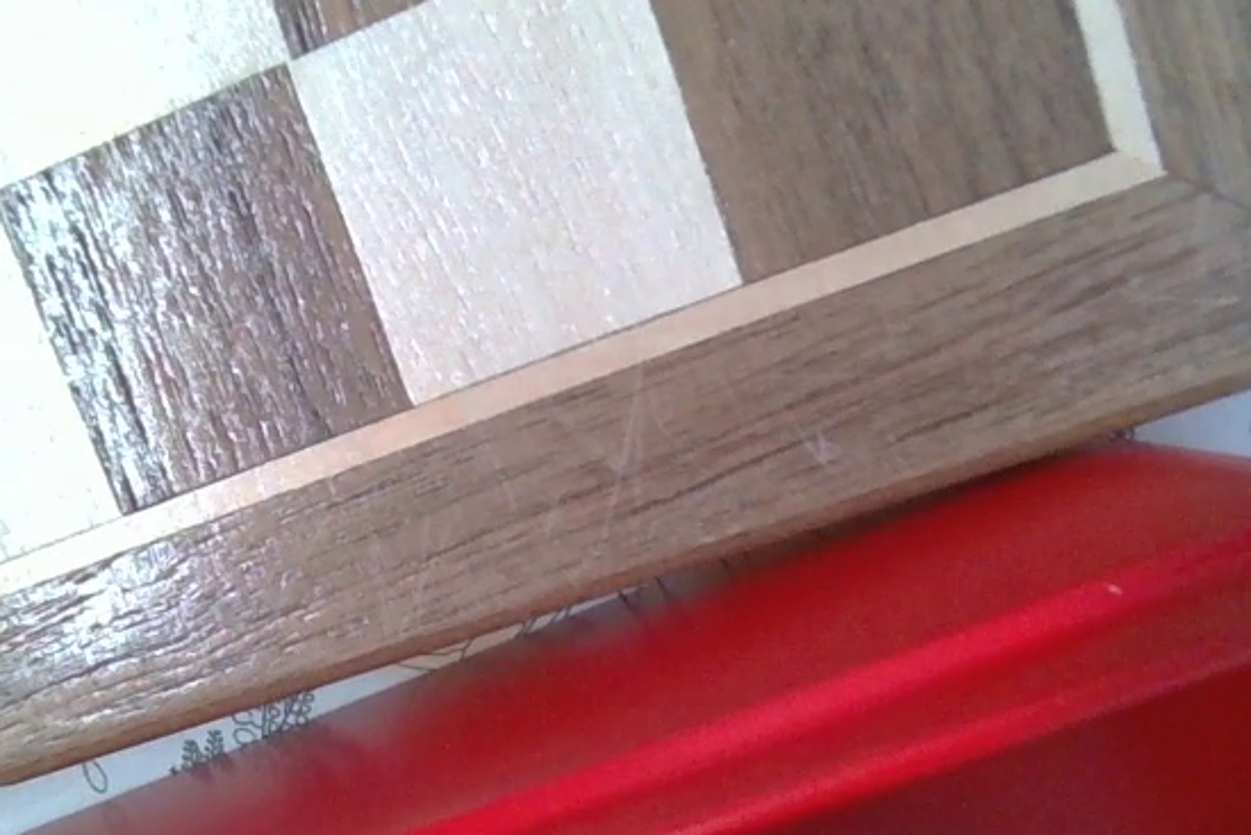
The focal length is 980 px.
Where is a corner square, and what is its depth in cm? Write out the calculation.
Pixel: (519, 180)
Edge pixels: (351, 229), (681, 107)
Apparent size = √((681 − 351)² + (229 − 107)²) = 352 px
Actual size ≈ 2.9 cm
Distance from the camera = focal length × actual size ÷ apparent size = 980 × 2.9 ÷ 352 = 8.1 cm
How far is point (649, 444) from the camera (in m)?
0.084
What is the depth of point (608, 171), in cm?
8.1
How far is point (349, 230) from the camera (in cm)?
8.4
